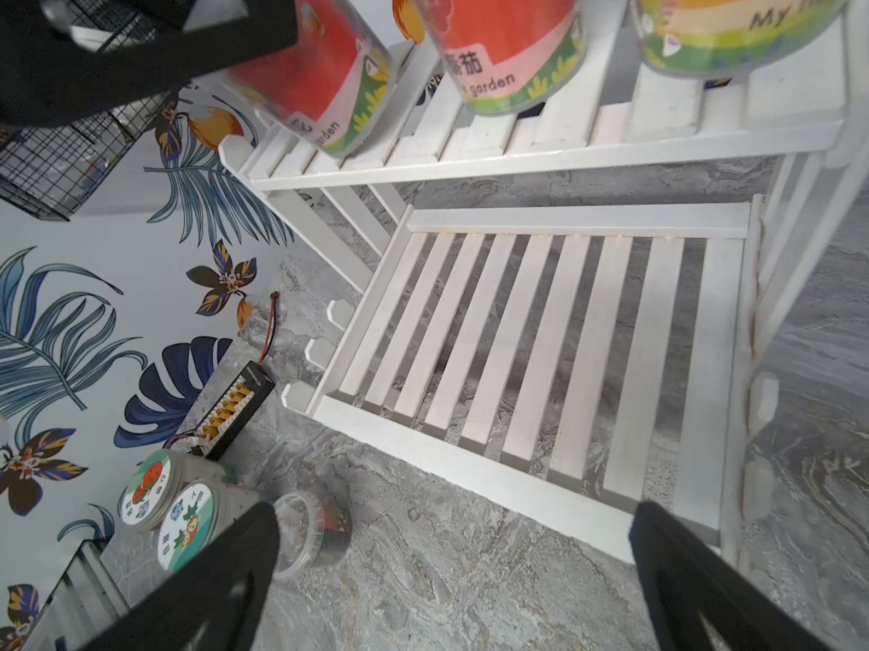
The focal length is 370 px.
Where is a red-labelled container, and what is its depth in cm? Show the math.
Location: (324, 82)
Edge pixels: (281, 122), (366, 25)
Size in the image = sqrt((366 - 281)^2 + (122 - 25)^2) = 129 px
Physical size ≈ 5.6 cm
Distance from the camera = focal length * physical size / size in the image = 370 * 5.6 / 129 = 16.1 cm
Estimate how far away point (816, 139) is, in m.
0.10
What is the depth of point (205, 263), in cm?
64.7
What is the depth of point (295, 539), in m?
0.35
